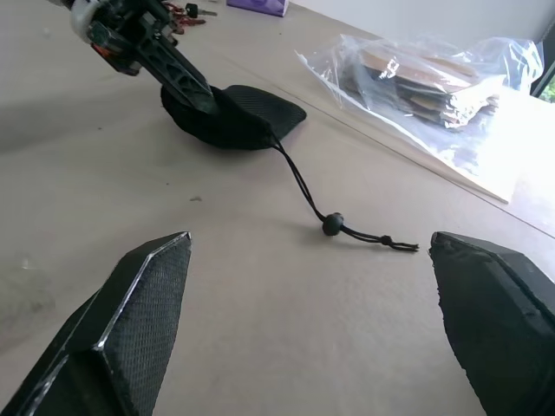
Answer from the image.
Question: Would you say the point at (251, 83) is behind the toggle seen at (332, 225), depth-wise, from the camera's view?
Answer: yes

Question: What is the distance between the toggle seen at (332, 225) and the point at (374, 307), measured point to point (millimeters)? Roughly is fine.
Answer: The distance from the toggle seen at (332, 225) to the point at (374, 307) is 63 mm.

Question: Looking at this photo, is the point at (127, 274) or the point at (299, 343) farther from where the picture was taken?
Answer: Between the point at (127, 274) and the point at (299, 343), the greater distance from the camera belongs to the point at (299, 343).

